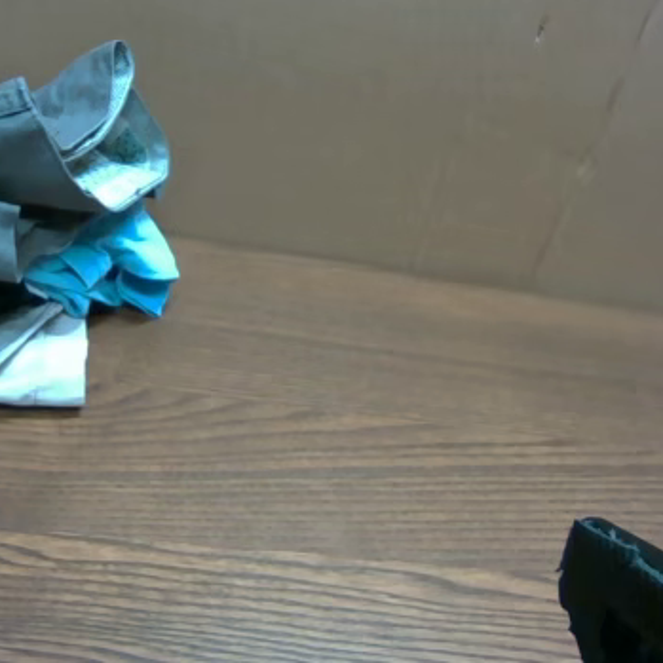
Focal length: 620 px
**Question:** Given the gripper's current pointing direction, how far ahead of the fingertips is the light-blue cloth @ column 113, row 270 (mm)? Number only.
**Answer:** 339

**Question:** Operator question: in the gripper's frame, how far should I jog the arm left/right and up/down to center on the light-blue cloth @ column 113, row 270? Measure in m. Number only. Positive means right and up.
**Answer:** -0.115, -0.088

